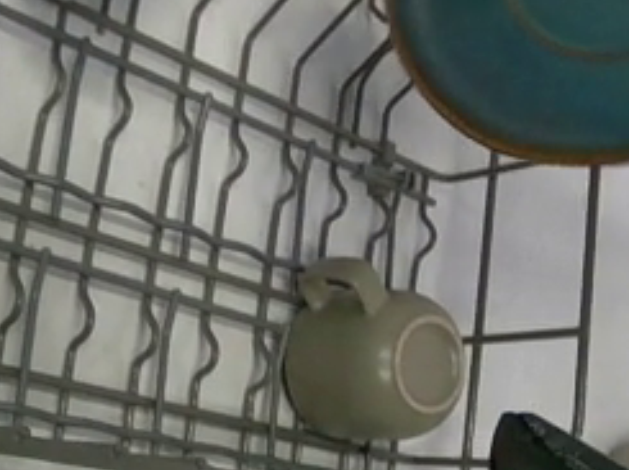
Q1. If the robot picked up the mug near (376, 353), which horizontal direction would it need to carry it to reach the rack near (60, 258)?
A1. left

Q2. Which is it in the photo: is the mug up or down from the rack near (60, 258)?
A2. down

Q3. Is the width of the mug smaller than 0.04 metres? Reply YES or NO.
A3. NO

